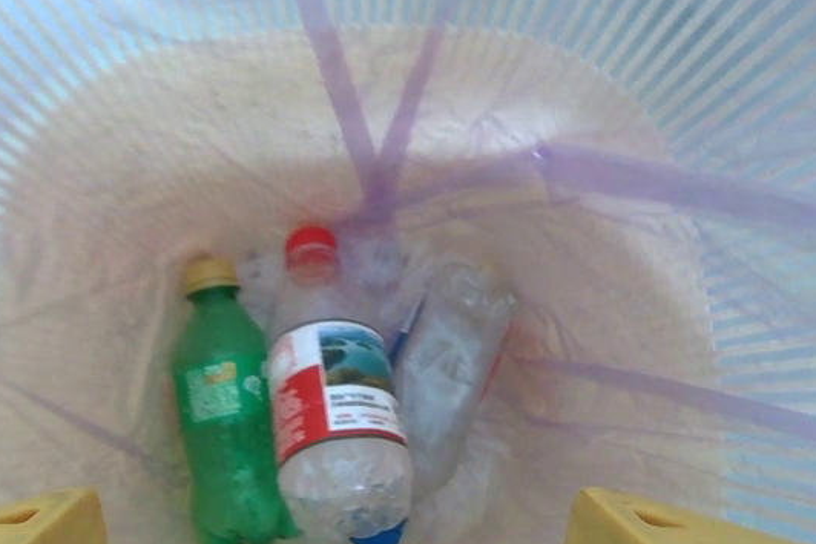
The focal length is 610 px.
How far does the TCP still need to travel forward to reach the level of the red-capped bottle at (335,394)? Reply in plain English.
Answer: Close to 152 mm.
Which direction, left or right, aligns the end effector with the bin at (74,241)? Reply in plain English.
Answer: Left, judging by the image.
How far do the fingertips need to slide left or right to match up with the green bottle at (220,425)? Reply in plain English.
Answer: It's 61 mm to the left.
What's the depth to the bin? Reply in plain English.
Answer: It's 242 mm away.
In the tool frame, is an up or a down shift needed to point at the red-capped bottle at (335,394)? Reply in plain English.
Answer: Shift down.
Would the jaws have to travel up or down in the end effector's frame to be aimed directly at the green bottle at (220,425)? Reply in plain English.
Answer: Move down.
